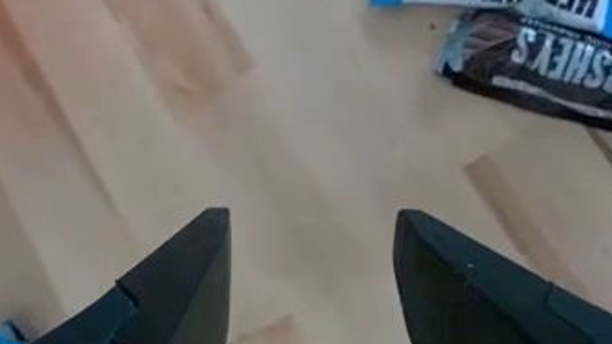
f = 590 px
Query: From the camera, how far is the spot at pixel 210,59?
Options: 99.8 centimetres | 62.8 centimetres | 39.6 centimetres | 24.9 centimetres
Result: 24.9 centimetres
Query: Can you tell how far the spot at pixel 377,139 is from the camera?
Options: 41.3 centimetres | 23.3 centimetres
Result: 23.3 centimetres
Query: distance camera the spot at pixel 221,312
Options: 23.1 centimetres | 14.8 centimetres | 9.5 centimetres
Result: 9.5 centimetres
Query: What is the distance between the camera and the spot at pixel 529,241?
Options: 35.3 centimetres | 22.1 centimetres | 8.7 centimetres | 13.9 centimetres
Result: 22.1 centimetres
Query: Tell me the distance between the spot at pixel 221,312 and the spot at pixel 529,241.
Options: 8.9 centimetres | 15.7 centimetres
Result: 15.7 centimetres
Query: Estimate, in the real 3D scene, the distance from the spot at pixel 210,59 to the spot at pixel 252,297.
Options: 10.1 centimetres | 4.1 centimetres | 6.5 centimetres | 2.7 centimetres
Result: 10.1 centimetres
